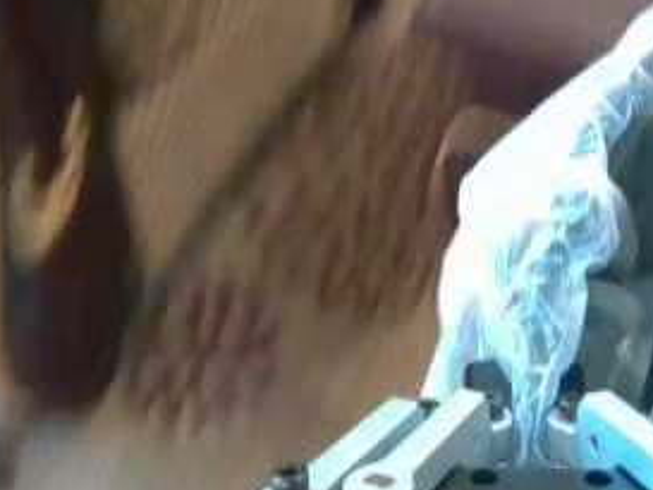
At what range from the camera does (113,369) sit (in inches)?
44.37

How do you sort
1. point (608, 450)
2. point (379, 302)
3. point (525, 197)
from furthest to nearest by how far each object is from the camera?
1. point (379, 302)
2. point (525, 197)
3. point (608, 450)

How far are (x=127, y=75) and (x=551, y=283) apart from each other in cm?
89.2

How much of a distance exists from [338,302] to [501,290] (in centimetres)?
102.2

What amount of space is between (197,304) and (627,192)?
105.2 cm

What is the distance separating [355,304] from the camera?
1.193 m

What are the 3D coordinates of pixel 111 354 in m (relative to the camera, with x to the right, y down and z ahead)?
(-0.270, 0.102, 1.106)

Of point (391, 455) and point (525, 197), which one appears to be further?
point (525, 197)

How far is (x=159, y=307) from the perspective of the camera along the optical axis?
1.218 m

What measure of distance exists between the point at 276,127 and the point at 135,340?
37.5 cm

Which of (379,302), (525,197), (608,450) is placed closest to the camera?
(608,450)

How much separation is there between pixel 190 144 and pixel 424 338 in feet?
1.283

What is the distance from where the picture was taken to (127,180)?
1.060 m

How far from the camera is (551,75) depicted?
0.583 m

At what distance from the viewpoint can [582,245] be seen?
16.6 centimetres

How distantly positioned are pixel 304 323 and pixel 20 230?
1.340ft

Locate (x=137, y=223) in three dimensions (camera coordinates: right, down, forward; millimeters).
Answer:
(-240, -25, 1097)

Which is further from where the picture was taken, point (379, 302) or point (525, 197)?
point (379, 302)

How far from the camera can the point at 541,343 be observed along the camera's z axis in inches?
6.42

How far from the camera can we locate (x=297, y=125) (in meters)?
1.447

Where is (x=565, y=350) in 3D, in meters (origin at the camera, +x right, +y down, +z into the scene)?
(0.051, 0.017, 0.161)

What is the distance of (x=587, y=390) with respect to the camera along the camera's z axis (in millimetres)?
165
